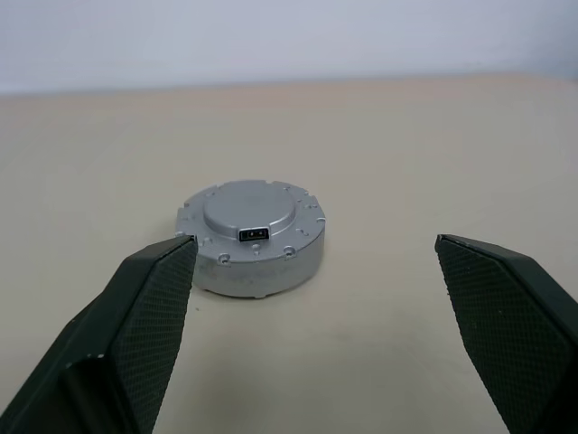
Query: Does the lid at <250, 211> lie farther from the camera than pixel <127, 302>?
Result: yes
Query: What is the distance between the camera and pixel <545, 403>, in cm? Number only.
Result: 6.1
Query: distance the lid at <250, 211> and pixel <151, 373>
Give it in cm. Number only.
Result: 12.7
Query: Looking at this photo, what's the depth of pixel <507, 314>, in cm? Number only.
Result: 7.0
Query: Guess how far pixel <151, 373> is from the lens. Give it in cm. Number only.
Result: 6.8
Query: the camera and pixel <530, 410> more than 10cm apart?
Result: no
